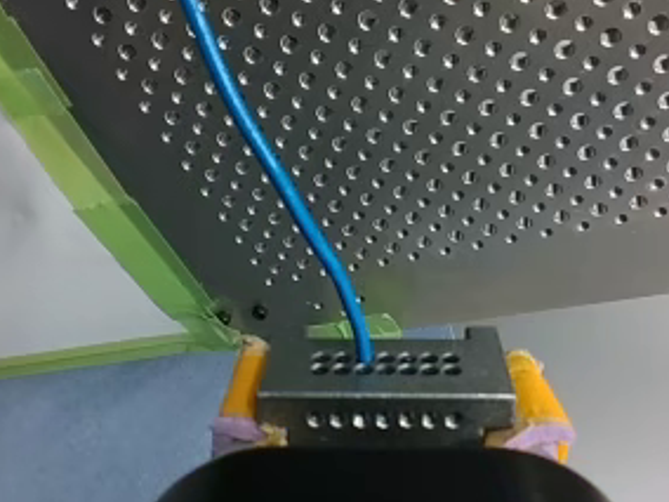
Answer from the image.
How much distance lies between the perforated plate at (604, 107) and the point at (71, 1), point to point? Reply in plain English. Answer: The segment joining the perforated plate at (604, 107) and the point at (71, 1) has a length of 25.2 cm.
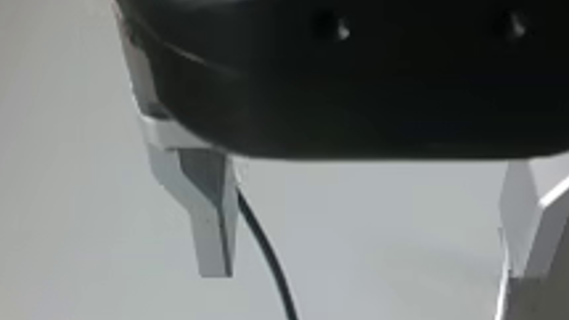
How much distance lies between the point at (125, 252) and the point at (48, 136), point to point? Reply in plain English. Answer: The segment joining the point at (125, 252) and the point at (48, 136) has a length of 29.0 cm.
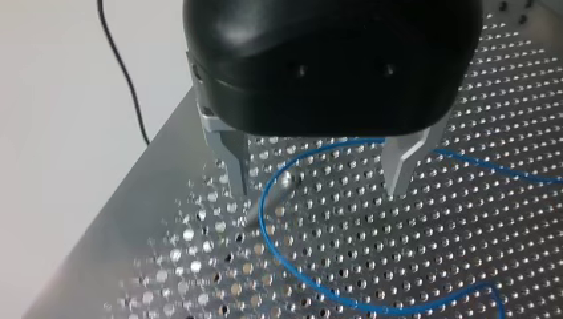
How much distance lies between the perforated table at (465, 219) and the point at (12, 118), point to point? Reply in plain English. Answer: The segment joining the perforated table at (465, 219) and the point at (12, 118) has a length of 43.7 cm.
